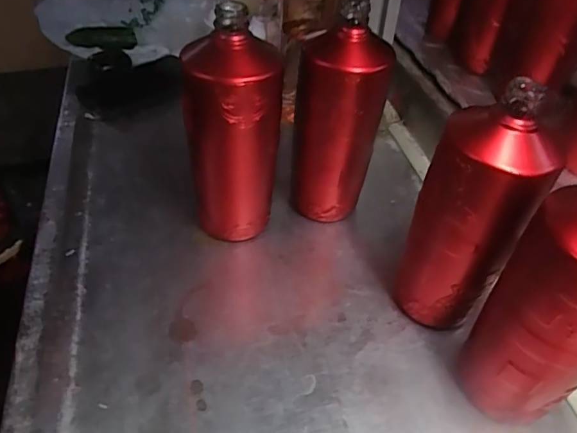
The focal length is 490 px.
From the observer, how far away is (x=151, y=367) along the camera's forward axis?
385 millimetres

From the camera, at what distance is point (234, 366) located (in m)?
0.394

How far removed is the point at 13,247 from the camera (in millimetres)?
646

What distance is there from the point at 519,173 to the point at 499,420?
19.5cm

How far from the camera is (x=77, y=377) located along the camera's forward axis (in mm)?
374

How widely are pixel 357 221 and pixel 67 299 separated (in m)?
0.299

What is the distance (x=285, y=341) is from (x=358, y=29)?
0.282 metres

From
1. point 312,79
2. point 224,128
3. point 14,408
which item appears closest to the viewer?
point 14,408

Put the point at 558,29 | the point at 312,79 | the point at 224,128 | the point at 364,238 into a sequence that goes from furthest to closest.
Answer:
the point at 558,29
the point at 364,238
the point at 312,79
the point at 224,128

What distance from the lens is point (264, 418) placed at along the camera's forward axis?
0.365 metres

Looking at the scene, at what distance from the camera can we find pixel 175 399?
0.370 meters

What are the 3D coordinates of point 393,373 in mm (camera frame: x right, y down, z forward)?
(87, 130, 402)

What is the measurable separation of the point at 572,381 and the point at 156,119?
0.575 meters

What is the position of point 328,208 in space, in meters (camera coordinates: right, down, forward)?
(0.043, -0.009, 0.515)

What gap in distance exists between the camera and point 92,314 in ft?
1.369

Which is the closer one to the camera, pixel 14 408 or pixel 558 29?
pixel 14 408

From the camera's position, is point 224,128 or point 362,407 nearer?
point 362,407

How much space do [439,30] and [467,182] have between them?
69.1 centimetres

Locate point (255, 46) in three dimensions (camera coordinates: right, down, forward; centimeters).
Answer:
(-2.8, -14.5, 41.5)

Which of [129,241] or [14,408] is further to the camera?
[129,241]

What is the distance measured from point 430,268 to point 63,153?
43.6cm

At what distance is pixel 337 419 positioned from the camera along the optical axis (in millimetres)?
370

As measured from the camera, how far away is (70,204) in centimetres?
51.4
